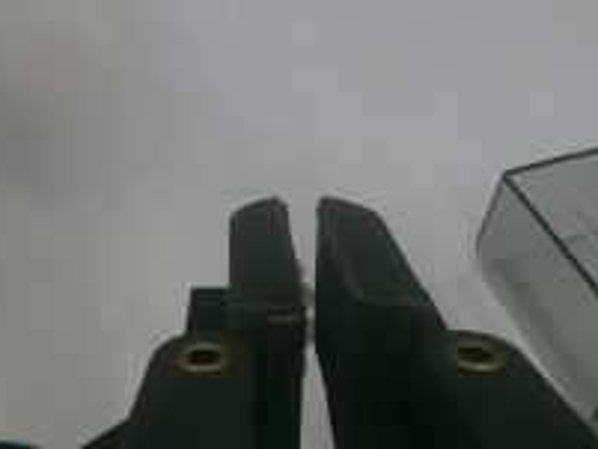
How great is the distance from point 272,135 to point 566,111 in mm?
126

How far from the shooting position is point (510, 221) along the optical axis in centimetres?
19.4

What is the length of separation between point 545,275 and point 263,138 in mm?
119

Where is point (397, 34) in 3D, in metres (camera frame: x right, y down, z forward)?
(0.046, -0.090, 0.311)

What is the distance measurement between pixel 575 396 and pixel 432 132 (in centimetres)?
11.6

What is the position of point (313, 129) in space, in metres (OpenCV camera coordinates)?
(0.005, -0.039, 0.264)

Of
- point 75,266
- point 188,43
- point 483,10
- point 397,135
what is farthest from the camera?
point 483,10

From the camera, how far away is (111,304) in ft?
0.67

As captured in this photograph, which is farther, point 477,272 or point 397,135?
point 397,135

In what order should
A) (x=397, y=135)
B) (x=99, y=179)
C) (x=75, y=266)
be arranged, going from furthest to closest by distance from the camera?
(x=397, y=135) > (x=99, y=179) > (x=75, y=266)

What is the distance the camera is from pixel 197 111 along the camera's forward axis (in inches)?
10.45

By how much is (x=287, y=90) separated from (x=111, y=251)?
4.24 inches

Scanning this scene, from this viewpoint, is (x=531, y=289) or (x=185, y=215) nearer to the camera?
(x=531, y=289)

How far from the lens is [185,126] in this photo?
0.26 meters

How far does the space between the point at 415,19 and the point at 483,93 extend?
0.193 ft

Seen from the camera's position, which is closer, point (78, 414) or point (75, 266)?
point (78, 414)

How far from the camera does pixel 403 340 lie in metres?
0.07

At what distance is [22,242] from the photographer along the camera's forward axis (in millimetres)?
216

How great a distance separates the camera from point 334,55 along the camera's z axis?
11.67 inches

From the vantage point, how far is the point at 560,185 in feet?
0.67

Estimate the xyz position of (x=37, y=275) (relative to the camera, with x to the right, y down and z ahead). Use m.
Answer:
(-0.088, 0.017, 0.209)

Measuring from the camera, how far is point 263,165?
0.819ft

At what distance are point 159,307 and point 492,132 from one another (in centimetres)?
15.4
